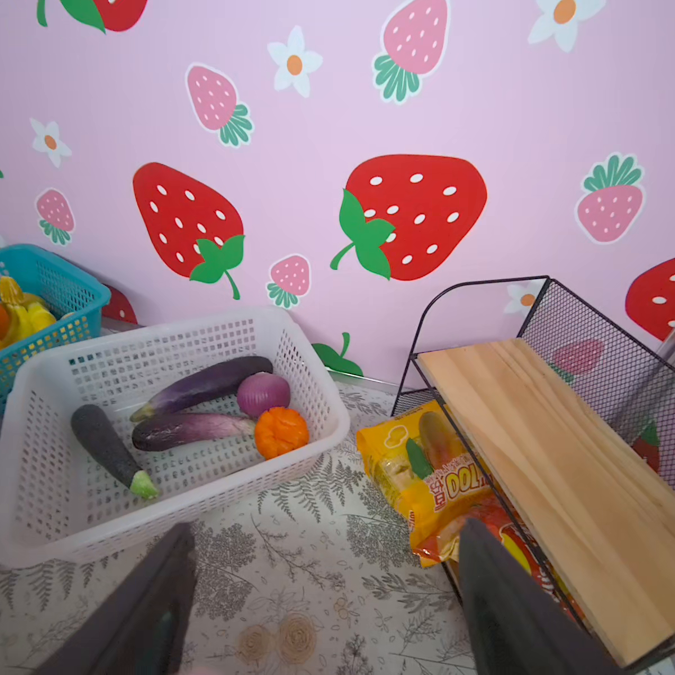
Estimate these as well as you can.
Query: Suppose the purple onion and the yellow snack packet seen at 430,467 swapped positions. From the camera's view, which side of the yellow snack packet seen at 430,467 would the purple onion sit on, left or right?
Result: Right.
Query: If the yellow snack packet seen at 430,467 were moved slightly leftward in the frame, would it get farther from the purple onion in the image?
Result: No.
